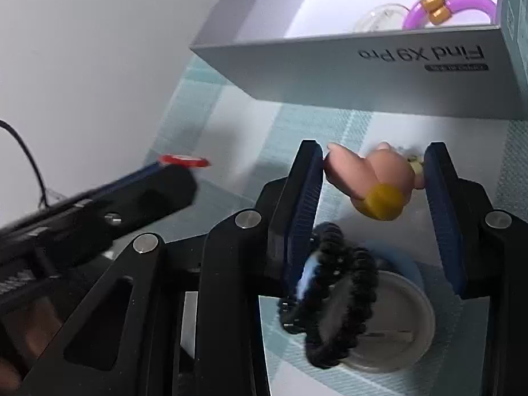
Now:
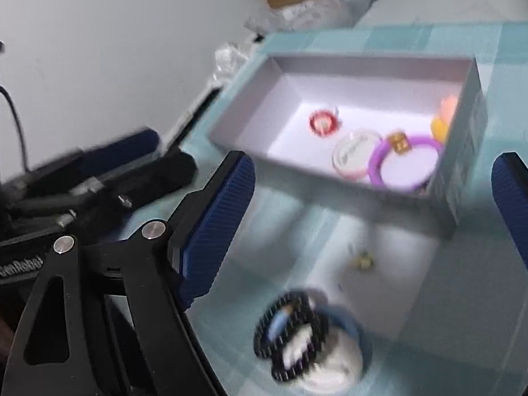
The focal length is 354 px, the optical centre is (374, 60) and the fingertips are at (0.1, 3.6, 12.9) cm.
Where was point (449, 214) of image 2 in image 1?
[522, 73]
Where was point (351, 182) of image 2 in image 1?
[385, 33]
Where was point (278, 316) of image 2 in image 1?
[307, 267]
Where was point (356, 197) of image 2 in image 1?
[390, 76]
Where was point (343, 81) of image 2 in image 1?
out of view
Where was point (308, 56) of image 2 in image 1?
out of view
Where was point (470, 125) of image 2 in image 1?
out of view
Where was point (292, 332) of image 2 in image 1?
[327, 288]
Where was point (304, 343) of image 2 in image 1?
[345, 303]
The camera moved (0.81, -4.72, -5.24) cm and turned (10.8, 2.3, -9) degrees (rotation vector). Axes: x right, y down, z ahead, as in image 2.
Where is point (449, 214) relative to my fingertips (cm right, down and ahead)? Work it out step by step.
Same point in image 1: (522, 73)
Lens distortion: significant, but it mostly cancels in the depth
Corrected for the turn = (522, 73) rotated by (-10.8, -2.3, 9) degrees = (501, 163)
Parallax in x = 501 - 449 = 52 px
Pixels from centre = 501 - 374 = 127 px
Depth = (focal length * move right - pixels from centre * move ahead) / parallax = (354 * 0.81 - 127 * (-5.24)) / 52 = (286.74 - (-665.48)) / 52 = 952.22 / 52 = 18.3 cm
Right of the camera: about 4.2 cm
Down from the camera: about 8.7 cm
Offset = (right, down, depth) - fingertips = (4.2, 8.7, 18.3) - (0.1, 3.6, 12.9) = (4.1, 5.1, 5.4) cm
Would closing now pinch that exact spot? no
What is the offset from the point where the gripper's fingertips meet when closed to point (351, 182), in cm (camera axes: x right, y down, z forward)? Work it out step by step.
Same point in image 1: (385, 33)
Lens distortion: small
Corrected for the turn = (385, 33) rotated by (-10.8, -2.3, 9) degrees = (370, 101)
Parallax in y = 101 - 182 = -81 px
Pixels from centre = 101 - 60 = 41 px
Depth = (focal length * move down - pixels from centre * move ahead) / parallax = (354 * (-4.72) - 41 * (-5.24)) / (-81) = (-1670.88 - (-214.84)) / (-81) = -1456.04 / (-81) = 18.0 cm
Right of the camera: about -1.2 cm
Down from the camera: about 6.5 cm
Offset = (right, down, depth) - fingertips = (-1.2, 6.5, 18.0) - (0.1, 3.6, 12.9) = (-1.3, 2.9, 5.1) cm
Would closing now pinch that exact spot? no
